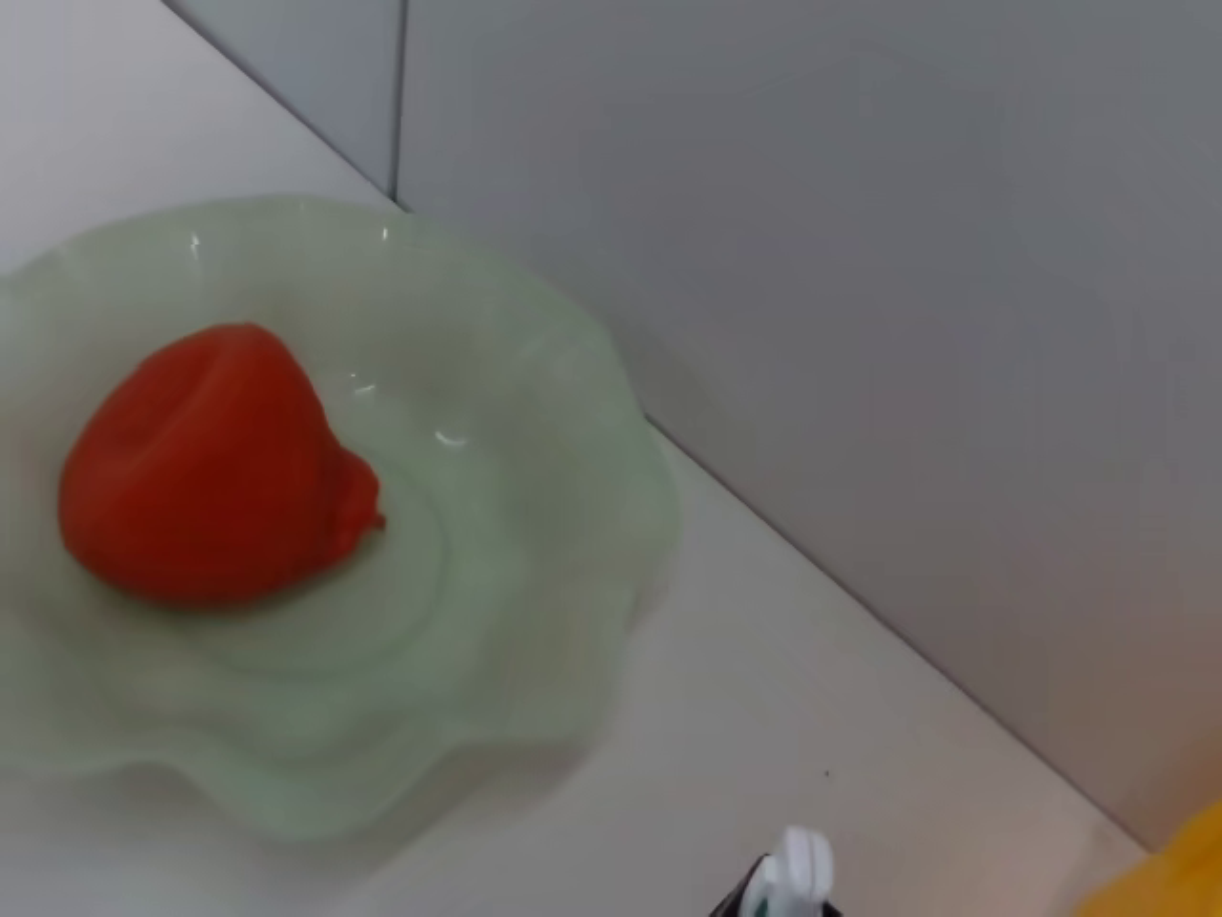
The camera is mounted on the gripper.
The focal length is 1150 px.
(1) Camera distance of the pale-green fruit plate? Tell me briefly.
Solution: Estimated at 36.2 centimetres.
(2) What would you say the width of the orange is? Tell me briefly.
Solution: Around 7.7 centimetres across.
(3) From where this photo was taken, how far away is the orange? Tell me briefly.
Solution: Roughly 31.3 centimetres from the viewpoint.
